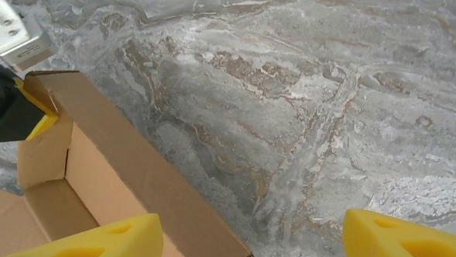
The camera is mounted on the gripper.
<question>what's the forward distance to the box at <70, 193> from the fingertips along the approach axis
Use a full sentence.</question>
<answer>In the gripper's forward direction, the gap from the tips to the box at <70, 193> measures 8.9 in.</answer>
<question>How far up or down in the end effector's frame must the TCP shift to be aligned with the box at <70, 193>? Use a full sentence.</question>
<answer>The gripper's vertical error to the box at <70, 193>, expressed in its own frame, is 7.2 in down.</answer>
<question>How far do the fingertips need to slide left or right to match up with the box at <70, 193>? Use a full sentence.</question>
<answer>The side offset from the fingertips to the box at <70, 193> works out to 8.8 in left.</answer>
